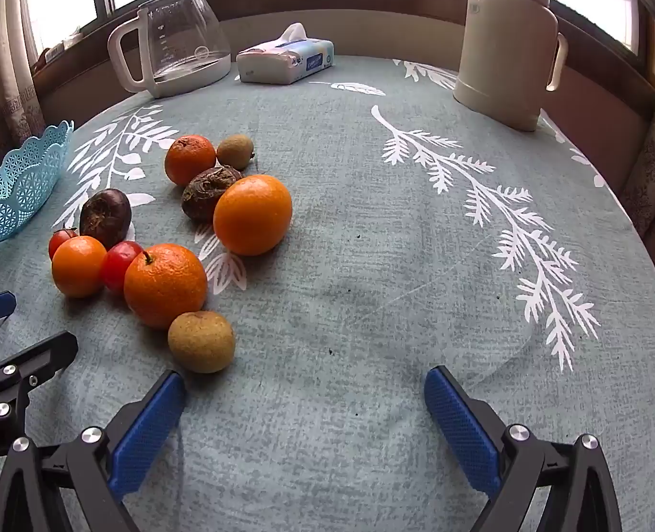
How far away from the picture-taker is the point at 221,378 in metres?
0.11

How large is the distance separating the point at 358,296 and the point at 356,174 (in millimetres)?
98

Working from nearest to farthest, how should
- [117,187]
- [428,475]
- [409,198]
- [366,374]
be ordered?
1. [428,475]
2. [366,374]
3. [409,198]
4. [117,187]

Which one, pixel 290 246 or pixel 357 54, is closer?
pixel 290 246

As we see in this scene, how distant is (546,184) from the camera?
0.666 feet

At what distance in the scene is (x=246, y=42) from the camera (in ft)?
1.63

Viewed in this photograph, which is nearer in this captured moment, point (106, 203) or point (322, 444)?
point (322, 444)

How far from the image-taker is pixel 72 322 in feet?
0.39

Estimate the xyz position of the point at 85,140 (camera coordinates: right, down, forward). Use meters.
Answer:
(-0.340, -0.192, 0.289)

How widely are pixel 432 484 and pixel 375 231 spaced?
0.415ft

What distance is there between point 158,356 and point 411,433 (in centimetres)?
11.2

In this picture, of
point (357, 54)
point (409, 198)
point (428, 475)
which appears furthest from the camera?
point (357, 54)

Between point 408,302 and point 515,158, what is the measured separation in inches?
8.28

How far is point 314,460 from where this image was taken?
8.7cm

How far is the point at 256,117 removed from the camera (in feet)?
0.85

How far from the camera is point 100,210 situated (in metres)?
0.15

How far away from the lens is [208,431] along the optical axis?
9.2cm

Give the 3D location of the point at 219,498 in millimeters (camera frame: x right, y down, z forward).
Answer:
(-37, 81, 74)

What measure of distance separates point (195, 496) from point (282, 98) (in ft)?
1.13

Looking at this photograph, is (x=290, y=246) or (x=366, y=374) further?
(x=290, y=246)

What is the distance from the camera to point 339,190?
183 mm

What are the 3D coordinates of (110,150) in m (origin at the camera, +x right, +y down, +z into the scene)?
(-0.248, -0.143, 0.258)

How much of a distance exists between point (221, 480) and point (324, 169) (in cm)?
19.0
